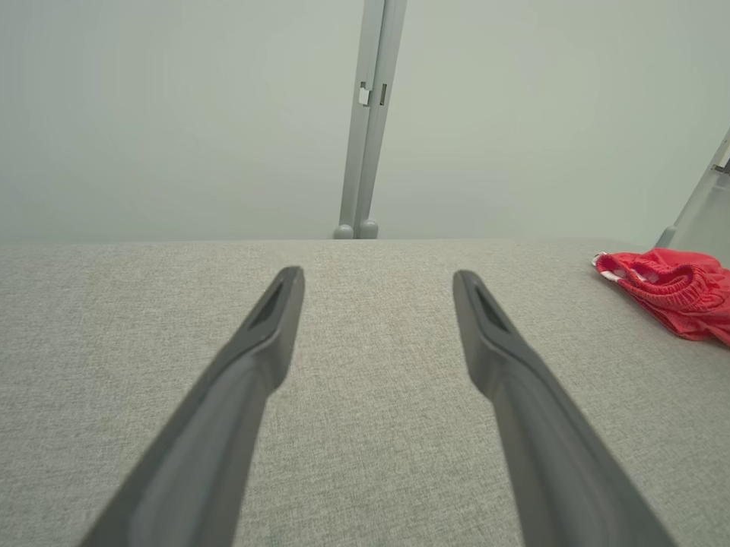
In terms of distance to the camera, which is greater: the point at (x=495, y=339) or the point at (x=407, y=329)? point at (x=407, y=329)
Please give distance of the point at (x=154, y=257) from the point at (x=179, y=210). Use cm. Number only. 32.2
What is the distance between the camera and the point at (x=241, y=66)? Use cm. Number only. 51.8
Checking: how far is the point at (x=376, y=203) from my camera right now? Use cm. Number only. 72.1
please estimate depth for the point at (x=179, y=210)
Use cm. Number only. 60.7
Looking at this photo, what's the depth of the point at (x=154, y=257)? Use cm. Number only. 32.3
